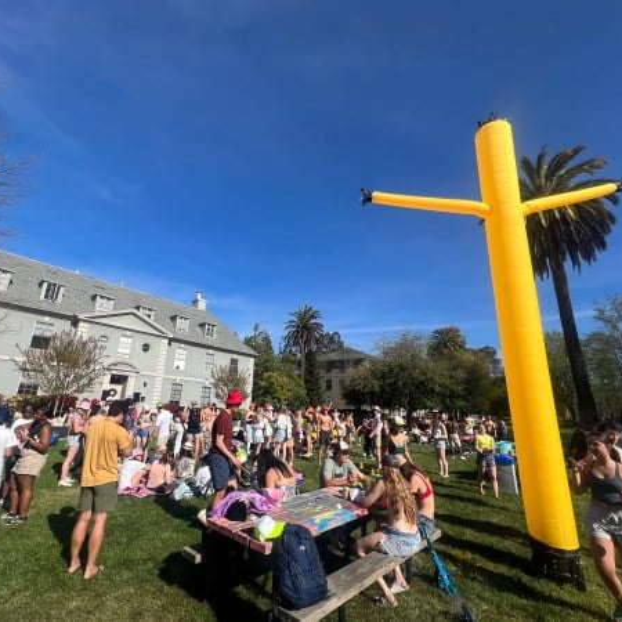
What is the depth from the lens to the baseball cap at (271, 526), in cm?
391.0
